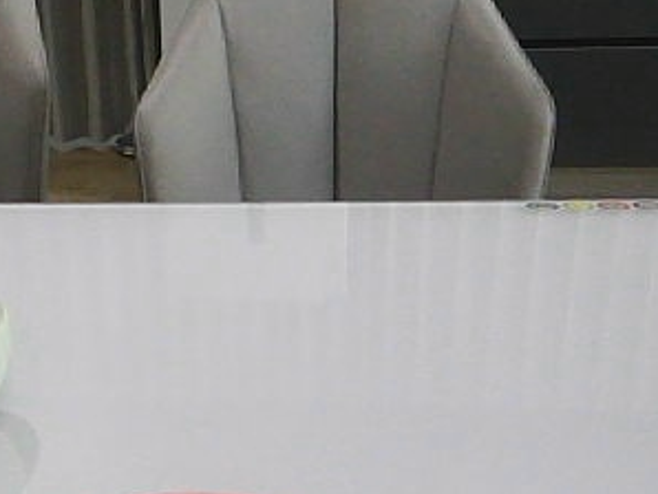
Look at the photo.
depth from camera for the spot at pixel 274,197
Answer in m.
1.345 metres
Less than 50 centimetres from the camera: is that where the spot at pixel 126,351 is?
no
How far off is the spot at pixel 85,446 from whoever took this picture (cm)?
53.0 centimetres
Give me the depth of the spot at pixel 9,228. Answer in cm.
85.9 centimetres
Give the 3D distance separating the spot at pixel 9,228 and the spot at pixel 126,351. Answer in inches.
10.7 inches
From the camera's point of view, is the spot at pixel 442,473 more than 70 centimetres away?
no
